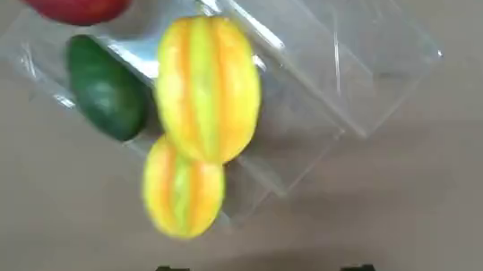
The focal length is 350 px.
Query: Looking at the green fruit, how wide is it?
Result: 5.1 cm.
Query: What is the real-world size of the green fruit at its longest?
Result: 8.6 cm.
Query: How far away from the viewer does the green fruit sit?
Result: 28.4 cm.
